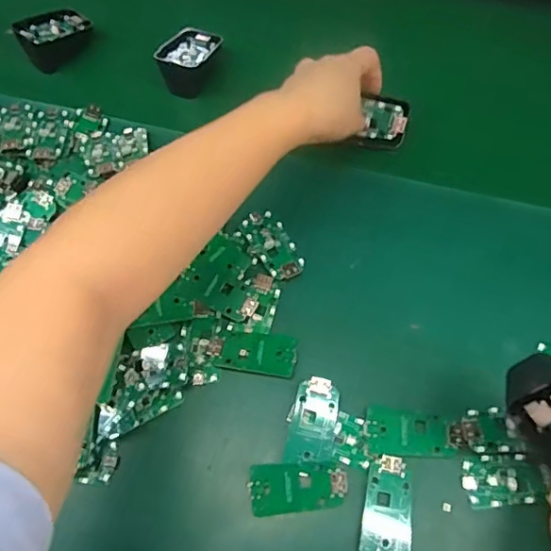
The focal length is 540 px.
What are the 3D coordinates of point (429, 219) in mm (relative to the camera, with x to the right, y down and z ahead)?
(140, -51, 491)

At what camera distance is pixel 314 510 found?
35.3 centimetres

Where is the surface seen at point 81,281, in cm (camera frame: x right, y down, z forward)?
(-9.8, 0.3, 27.3)

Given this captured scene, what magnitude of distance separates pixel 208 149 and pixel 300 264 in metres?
0.135

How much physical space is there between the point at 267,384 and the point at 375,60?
0.272 meters

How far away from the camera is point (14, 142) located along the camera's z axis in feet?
1.535

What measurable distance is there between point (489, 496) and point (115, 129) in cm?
42.6

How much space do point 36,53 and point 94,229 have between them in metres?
0.331

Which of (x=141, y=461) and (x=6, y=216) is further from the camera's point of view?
(x=6, y=216)

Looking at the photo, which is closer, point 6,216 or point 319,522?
point 319,522

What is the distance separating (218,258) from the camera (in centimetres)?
42.4

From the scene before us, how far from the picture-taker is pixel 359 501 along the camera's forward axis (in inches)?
13.83

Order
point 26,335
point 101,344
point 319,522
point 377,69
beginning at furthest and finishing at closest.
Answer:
1. point 377,69
2. point 319,522
3. point 101,344
4. point 26,335

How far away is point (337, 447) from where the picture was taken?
36.5 cm

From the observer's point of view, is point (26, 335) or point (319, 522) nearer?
point (26, 335)

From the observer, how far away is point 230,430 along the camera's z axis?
0.377m

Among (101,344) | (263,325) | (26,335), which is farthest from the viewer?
(263,325)

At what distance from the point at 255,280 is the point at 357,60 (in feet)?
0.618

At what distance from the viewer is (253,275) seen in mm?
421

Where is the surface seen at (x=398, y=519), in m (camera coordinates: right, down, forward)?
(0.079, 0.156, 0.344)

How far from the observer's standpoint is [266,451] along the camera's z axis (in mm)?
368

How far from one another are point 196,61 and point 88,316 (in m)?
0.314

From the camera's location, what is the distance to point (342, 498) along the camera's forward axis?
0.352 metres
